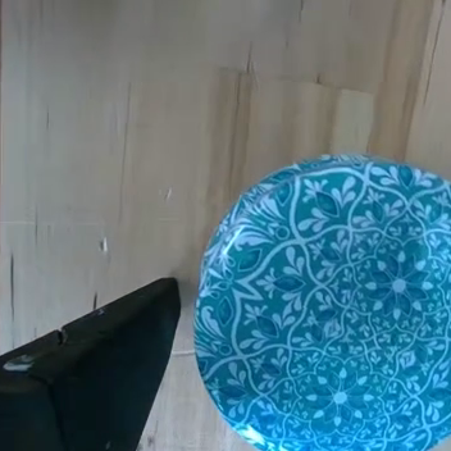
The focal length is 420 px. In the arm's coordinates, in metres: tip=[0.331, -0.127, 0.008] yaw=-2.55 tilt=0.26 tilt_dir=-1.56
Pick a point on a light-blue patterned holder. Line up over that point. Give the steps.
Light-blue patterned holder: pixel (359, 308)
Spot straight below the gripper: (322, 307)
Offset right in the picture ≈ 0.000 m
Offset up in the picture ≈ 0.009 m
Picture right, in the arm's axes = (cos(yaw), sin(yaw)) = (cos(-2.55), sin(-2.55)) = (-0.830, -0.558)
Picture up, in the arm's axes = (-sin(yaw), cos(yaw)) = (0.558, -0.830)
Move = offset right × picture right + offset up × picture up = 0.000 × (-0.830, -0.558) + 0.009 × (0.558, -0.830) = (0.005, -0.007) m
Goal = tip + move = (0.331, -0.127) + (0.005, -0.007) = (0.336, -0.134) m
Distance to move = √(0.005² + (-0.007)²) = 0.009 m
Lined up already (within 0.02 m)? 0.009 < 0.02, so yes
